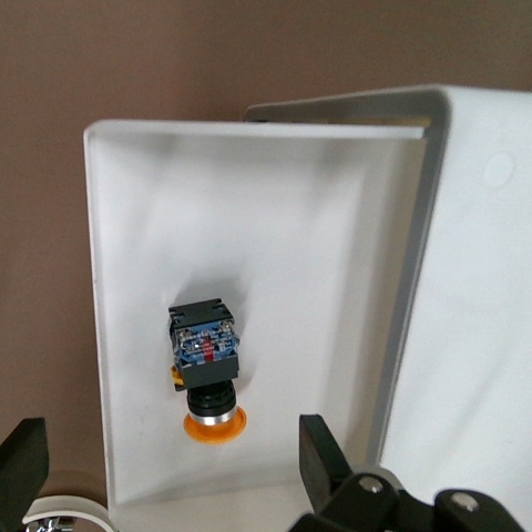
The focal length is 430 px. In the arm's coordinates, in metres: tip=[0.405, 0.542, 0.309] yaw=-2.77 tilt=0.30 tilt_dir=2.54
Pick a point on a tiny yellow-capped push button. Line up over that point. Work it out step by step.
Tiny yellow-capped push button: pixel (204, 371)
Where the gripper would land: (154, 318)
Error right in the image ≈ 0.021 m
Error up in the image ≈ -0.009 m
Image right, in the arm's axes = (cos(yaw), sin(yaw)) = (cos(-2.77), sin(-2.77)) = (-0.932, -0.363)
Image up, in the arm's axes = (-sin(yaw), cos(yaw)) = (0.363, -0.932)
Move = error right × image right + error up × image up = 0.021 × (-0.932, -0.363) + (-0.009) × (0.363, -0.932) = (-0.023, 0.001) m
Target = tip + move = (0.405, 0.542) + (-0.023, 0.001) = (0.382, 0.543) m
Length of the move = √((-0.023)² + 0.001²) = 0.023 m
Lined up to begin with (within 0.02 m)? 0.023 ≥ 0.02, so no
